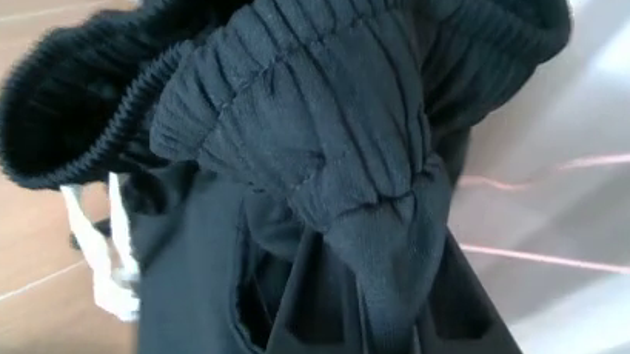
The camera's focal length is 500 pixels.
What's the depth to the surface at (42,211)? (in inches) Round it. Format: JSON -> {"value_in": 49}
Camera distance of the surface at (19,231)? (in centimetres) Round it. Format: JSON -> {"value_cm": 121}
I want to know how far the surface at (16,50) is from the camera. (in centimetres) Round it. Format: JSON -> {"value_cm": 148}
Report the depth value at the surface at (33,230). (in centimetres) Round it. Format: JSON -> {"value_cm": 122}
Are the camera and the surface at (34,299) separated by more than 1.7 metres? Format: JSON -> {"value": false}
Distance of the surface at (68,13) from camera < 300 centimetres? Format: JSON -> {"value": true}
